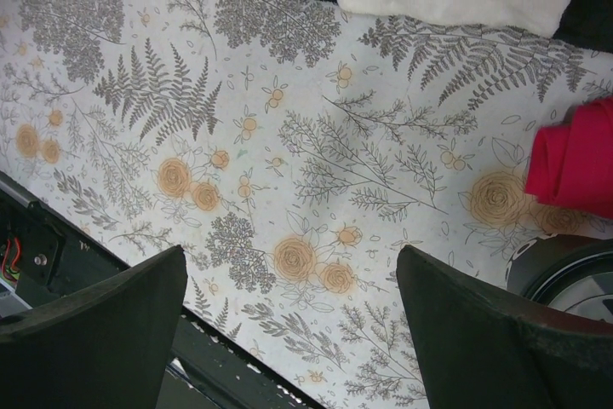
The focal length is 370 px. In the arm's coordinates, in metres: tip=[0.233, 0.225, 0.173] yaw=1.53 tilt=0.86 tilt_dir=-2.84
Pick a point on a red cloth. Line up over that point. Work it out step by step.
Red cloth: pixel (592, 158)
Going straight down, the gripper lands at: (365, 214)
Error right in the picture: about 0.144 m
Error up in the picture: about 0.043 m
Picture right, in the arm's axes = (cos(yaw), sin(yaw)) = (cos(1.53), sin(1.53)) = (0.041, 0.999)
Picture up, in the arm's axes = (-sin(yaw), cos(yaw)) = (-0.999, 0.041)
Move = error right * picture right + error up * picture up = 0.144 * (0.041, 0.999) + 0.043 * (-0.999, 0.041) = (-0.037, 0.146) m
Goal = tip + move = (0.233, 0.225) + (-0.037, 0.146) = (0.196, 0.371) m
Distance to move = sqrt((-0.037)^2 + 0.146^2) = 0.151 m
Already lined up (within 0.02 m)? 0.151 >= 0.02, so no
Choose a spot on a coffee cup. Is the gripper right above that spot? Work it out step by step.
Coffee cup: pixel (601, 285)
Going straight down, the gripper lands at: (365, 214)
Error right in the picture: about 0.122 m
Error up in the picture: about -0.015 m
Picture right, in the arm's axes = (cos(yaw), sin(yaw)) = (cos(1.53), sin(1.53)) = (0.041, 0.999)
Picture up, in the arm's axes = (-sin(yaw), cos(yaw)) = (-0.999, 0.041)
Move = error right * picture right + error up * picture up = 0.122 * (0.041, 0.999) + (-0.015) * (-0.999, 0.041) = (0.020, 0.121) m
Goal = tip + move = (0.233, 0.225) + (0.020, 0.121) = (0.253, 0.346) m
Distance to move = sqrt(0.020^2 + 0.121^2) = 0.123 m
Lined up (within 0.02 m)? 0.123 >= 0.02, so no
